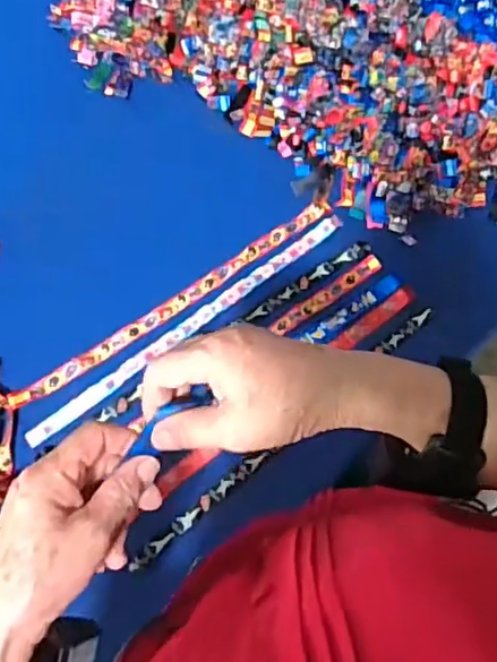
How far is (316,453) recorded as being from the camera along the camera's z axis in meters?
0.745

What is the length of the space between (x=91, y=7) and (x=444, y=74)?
0.543 metres

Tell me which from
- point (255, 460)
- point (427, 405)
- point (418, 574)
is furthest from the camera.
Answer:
point (255, 460)

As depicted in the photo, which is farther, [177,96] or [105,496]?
[177,96]

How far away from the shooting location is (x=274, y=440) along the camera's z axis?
401 mm

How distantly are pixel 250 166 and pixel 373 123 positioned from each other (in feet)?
0.614

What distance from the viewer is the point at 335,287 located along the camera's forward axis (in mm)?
818

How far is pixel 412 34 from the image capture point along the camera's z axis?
0.881 metres

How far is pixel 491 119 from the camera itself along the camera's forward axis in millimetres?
834

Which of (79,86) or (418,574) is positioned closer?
(418,574)

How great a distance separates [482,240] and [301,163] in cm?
26.7

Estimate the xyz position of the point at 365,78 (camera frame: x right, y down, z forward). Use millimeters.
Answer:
(165, -360, 861)

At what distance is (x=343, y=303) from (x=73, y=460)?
0.457 metres

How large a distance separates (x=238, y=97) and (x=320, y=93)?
0.393ft

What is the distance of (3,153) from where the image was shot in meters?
0.927

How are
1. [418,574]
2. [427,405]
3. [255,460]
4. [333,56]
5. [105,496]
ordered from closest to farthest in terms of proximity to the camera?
1. [418,574]
2. [427,405]
3. [105,496]
4. [255,460]
5. [333,56]

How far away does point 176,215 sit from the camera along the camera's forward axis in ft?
3.126

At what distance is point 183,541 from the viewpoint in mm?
763

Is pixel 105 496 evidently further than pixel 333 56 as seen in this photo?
No

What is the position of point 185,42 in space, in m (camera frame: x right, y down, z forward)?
(-0.095, -0.427, 0.910)

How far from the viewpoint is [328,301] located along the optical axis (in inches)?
32.09

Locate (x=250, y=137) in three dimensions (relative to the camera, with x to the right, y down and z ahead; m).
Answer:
(0.003, -0.278, 0.891)

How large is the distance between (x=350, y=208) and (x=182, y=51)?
349 mm
